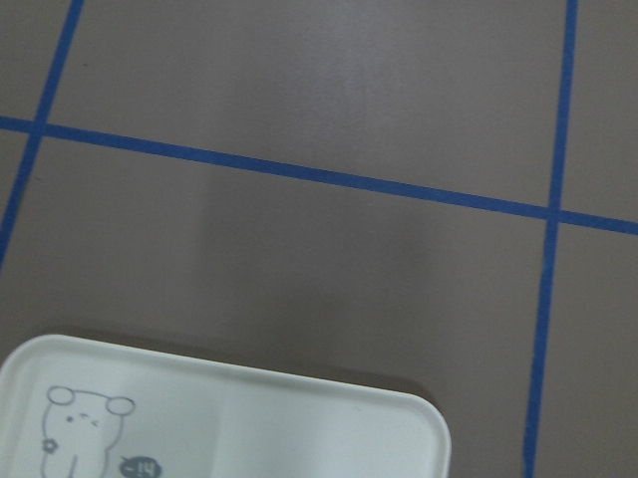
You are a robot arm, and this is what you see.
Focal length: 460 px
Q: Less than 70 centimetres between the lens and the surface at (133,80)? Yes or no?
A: Yes.
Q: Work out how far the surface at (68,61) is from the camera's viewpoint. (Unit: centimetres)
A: 35.9 centimetres.
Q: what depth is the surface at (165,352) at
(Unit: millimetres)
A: 329 millimetres.
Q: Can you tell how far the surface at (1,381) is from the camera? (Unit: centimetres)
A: 31.0 centimetres.
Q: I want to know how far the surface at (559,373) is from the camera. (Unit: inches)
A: 13.4 inches.
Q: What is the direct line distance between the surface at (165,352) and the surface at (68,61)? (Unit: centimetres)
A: 23.9 centimetres.
